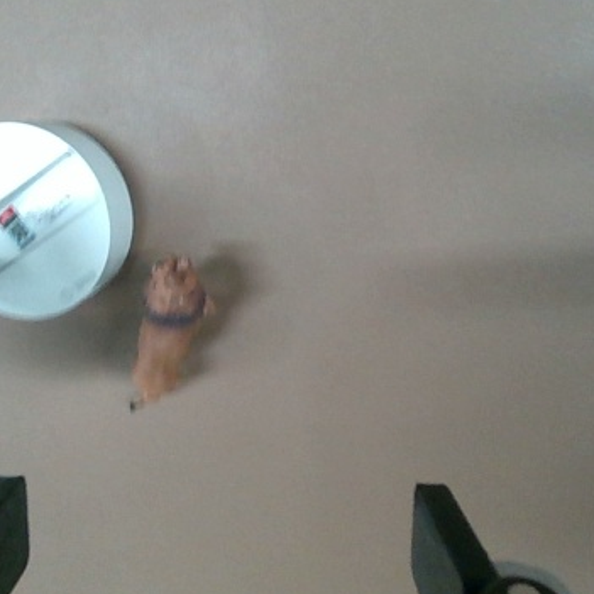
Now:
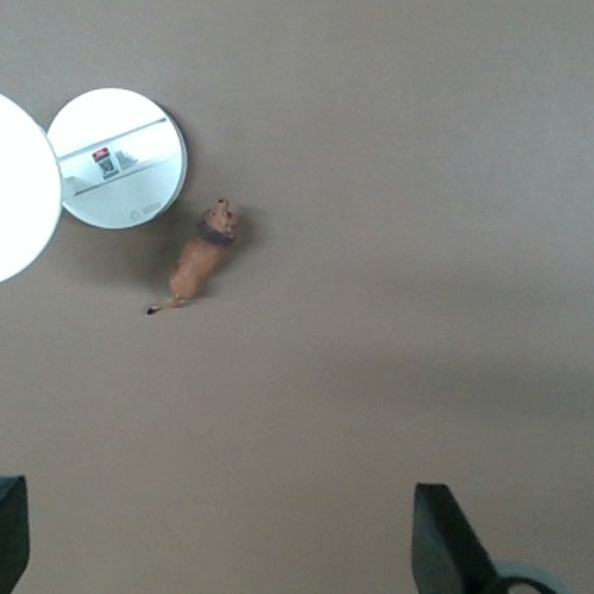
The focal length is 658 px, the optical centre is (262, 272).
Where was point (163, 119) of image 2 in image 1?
[69, 151]
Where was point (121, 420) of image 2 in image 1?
[134, 541]
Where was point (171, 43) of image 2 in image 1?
[67, 34]
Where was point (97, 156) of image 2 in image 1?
[3, 221]
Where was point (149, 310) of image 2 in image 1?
[132, 405]
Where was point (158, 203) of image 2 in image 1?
[91, 272]
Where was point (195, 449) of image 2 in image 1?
[235, 568]
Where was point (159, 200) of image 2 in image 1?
[92, 267]
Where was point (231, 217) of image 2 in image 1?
[184, 281]
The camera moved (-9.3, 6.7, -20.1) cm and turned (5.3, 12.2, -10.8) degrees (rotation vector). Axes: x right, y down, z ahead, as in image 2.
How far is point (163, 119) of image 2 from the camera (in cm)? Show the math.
Same point in image 1: (69, 151)
Lens distortion: small
Corrected for the turn = (69, 151) rotated by (-5.3, -12.2, 10.8) degrees = (-67, 155)
Disparity in x = -67 - 163 = -230 px
Pixels from centre = -67 - 262 = -329 px
Depth = (focal length × move right - pixels from centre × move ahead) / disparity = (658 × (-9.3) - (-329) × (-20.1)) / (-230) = (-6119.4 - 6612.9) / (-230) = -12732.3 / (-230) = 55.4 cm
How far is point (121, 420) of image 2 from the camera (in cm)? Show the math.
Same point in image 1: (134, 541)
Lens distortion: small
Corrected for the turn = (134, 541) rotated by (-5.3, -12.2, 10.8) degrees = (-91, 593)
Disparity in x = -91 - 121 = -212 px
Pixels from centre = -91 - 262 = -353 px
Depth = (focal length × move right - pixels from centre × move ahead) / disparity = (658 × (-9.3) - (-353) × (-20.1)) / (-212) = (-6119.4 - 7095.3) / (-212) = -13214.7 / (-212) = 62.3 cm
